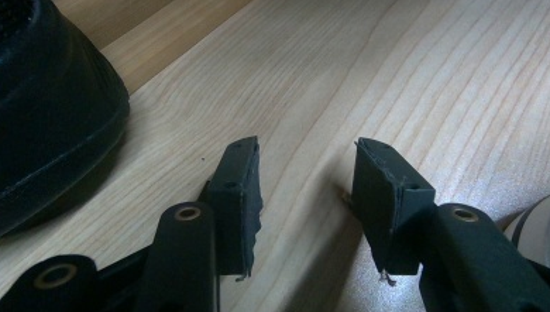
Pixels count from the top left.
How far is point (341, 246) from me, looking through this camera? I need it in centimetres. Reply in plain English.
Looking through the camera, point (341, 246) is about 10 centimetres away.
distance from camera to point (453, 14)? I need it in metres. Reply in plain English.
The distance from the camera to point (453, 14) is 0.16 metres.
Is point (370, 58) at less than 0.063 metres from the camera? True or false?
false
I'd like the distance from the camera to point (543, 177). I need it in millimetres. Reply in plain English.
From the viewpoint of this photo, point (543, 177) is 113 millimetres away.
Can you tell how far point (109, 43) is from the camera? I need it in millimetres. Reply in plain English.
Measured from the camera, point (109, 43) is 143 millimetres away.
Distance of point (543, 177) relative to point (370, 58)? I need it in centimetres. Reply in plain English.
The distance from point (370, 58) to point (543, 177) is 8 centimetres.
